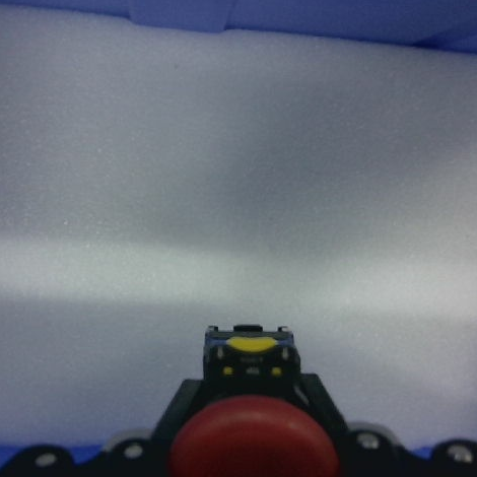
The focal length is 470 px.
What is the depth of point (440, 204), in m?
0.194
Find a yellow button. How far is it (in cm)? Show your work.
Location: (245, 344)
Opposite edges: (228, 345), (275, 345)
Apparent size = 275 − 228 = 47 px
Physical size ≈ 1.5 cm
Distance from the camera = focal length × physical size ÷ apparent size = 470 × 1.5 ÷ 47 = 15.0 cm
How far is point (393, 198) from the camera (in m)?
0.192
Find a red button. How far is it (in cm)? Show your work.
Location: (245, 435)
Opposite edges: (177, 436), (328, 436)
Apparent size = 328 − 177 = 151 px
Physical size ≈ 3.7 cm
Distance from the camera = focal length × physical size ÷ apparent size = 470 × 3.7 ÷ 151 = 11.5 cm
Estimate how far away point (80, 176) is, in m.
0.181
